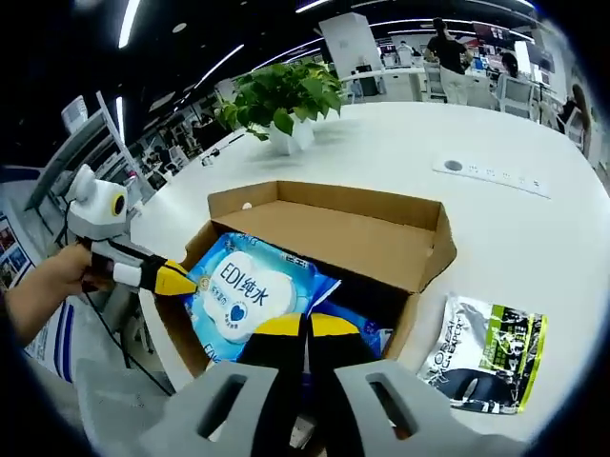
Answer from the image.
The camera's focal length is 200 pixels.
**Question:** Is it the wet wipes pack at (250, 293) or the box at (334, 238) that's closer to the camera? Answer in a sentence.
**Answer:** Of the wet wipes pack at (250, 293) and the box at (334, 238), nearest the camera position is the wet wipes pack.

**Question:** the depth at the spot at (326, 218) (inches)? Answer in a sentence.
**Answer:** The spot at (326, 218) sits 10.9 inches from the camera.

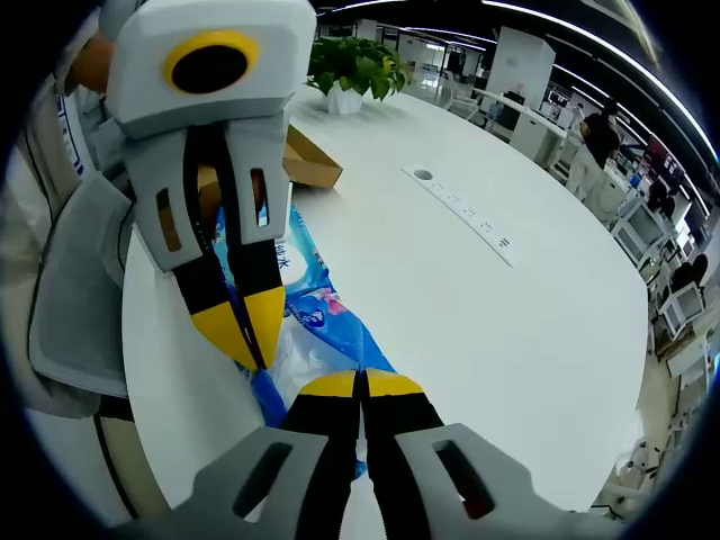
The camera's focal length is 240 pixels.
**Question:** Is it the spot at (339, 320) or the spot at (386, 110) that's closer to the camera? Answer in a sentence.
**Answer:** Of the spot at (339, 320) and the spot at (386, 110), nearest the camera position is the spot at (339, 320).

**Question:** the depth at the spot at (393, 262) (inches)? Answer in a sentence.
**Answer:** The spot at (393, 262) sits 12.0 inches from the camera.

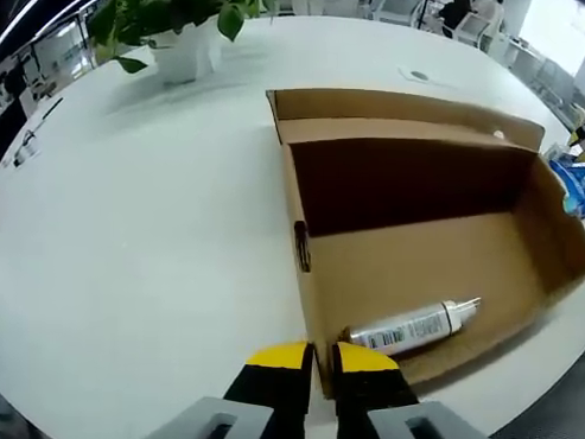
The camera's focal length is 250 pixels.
**Question:** Is it the table at (122, 239) or the spot at (201, 165) that's closer to the camera? Answer in a sentence.
**Answer:** Of the table at (122, 239) and the spot at (201, 165), nearest the camera position is the table at (122, 239).

**Question:** the depth at the brown shoe box at (406, 106) (inches)? Answer in a sentence.
**Answer:** The brown shoe box at (406, 106) sits 11.7 inches from the camera.

